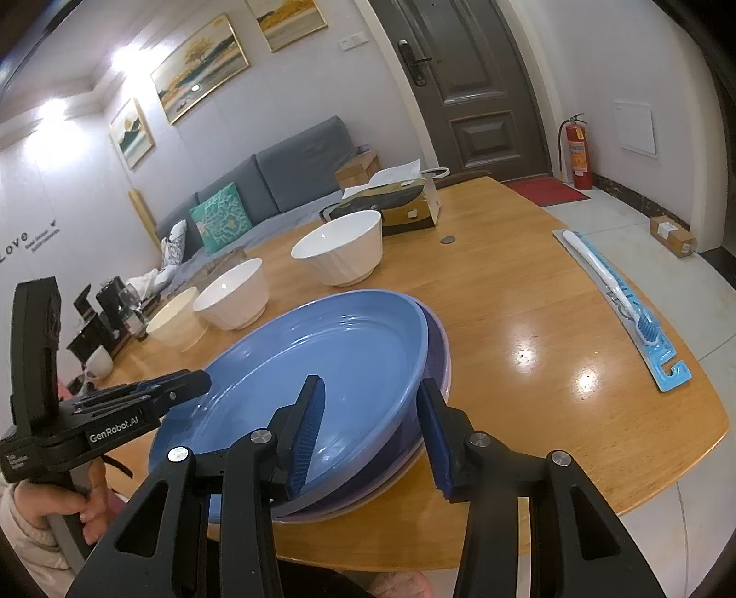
Using depth, how far is the point at (182, 190) from the point at (424, 84) (meters)? -> About 1.997m
Using depth, how far is the point at (594, 249) from the point at (411, 474) (meters)? -> About 0.269m
Using depth, how far is the point at (466, 80) from the point at (423, 472) (meters)? -> About 2.191m
